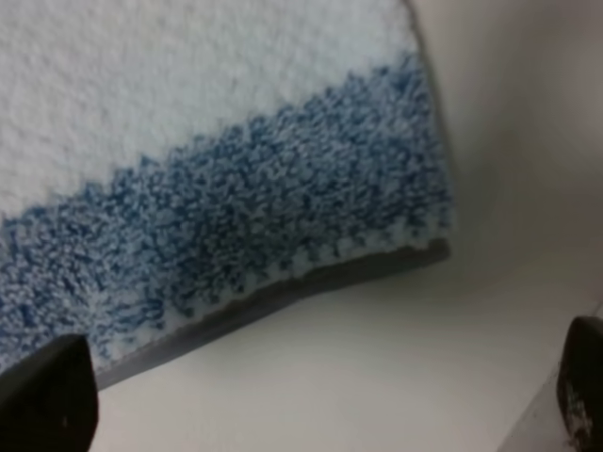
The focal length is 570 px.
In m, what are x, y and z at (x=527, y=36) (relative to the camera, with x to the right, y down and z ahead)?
(0.071, -0.062, 0.185)

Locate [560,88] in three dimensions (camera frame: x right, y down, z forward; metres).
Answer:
(0.083, -0.046, 0.188)

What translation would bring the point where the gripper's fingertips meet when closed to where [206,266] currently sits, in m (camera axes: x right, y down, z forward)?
(-0.033, -0.019, 0.048)

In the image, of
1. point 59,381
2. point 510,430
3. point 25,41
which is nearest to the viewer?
point 59,381

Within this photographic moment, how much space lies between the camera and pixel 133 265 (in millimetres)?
170

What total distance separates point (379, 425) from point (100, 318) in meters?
0.101

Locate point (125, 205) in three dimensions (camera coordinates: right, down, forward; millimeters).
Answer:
(-53, -7, 169)

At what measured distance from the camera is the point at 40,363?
107 millimetres

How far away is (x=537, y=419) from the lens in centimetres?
21.1

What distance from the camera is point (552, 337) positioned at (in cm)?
20.7

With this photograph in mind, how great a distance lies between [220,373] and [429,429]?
0.077 meters

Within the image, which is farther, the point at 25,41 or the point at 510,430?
the point at 510,430

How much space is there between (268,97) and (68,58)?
0.058 m

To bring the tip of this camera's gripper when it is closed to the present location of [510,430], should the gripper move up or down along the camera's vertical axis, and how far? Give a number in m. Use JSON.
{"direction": "down", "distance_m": 0.043}

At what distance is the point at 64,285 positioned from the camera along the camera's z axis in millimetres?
166

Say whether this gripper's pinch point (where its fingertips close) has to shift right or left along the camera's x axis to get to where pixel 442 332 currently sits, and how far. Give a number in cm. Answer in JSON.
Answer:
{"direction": "right", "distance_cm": 4.4}

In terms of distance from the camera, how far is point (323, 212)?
0.178m

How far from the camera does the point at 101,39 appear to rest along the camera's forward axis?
0.166 metres

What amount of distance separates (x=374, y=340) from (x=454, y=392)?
0.036m

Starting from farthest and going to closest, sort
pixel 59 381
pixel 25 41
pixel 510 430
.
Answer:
pixel 510 430 > pixel 25 41 > pixel 59 381

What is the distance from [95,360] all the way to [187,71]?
0.089 meters

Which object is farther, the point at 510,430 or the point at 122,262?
the point at 510,430

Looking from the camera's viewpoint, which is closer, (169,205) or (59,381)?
(59,381)

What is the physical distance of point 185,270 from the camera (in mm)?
171

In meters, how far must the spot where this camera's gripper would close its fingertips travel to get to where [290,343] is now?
0.069

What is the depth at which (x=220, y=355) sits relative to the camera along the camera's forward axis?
7.39 inches

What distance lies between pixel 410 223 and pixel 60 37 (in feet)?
0.380
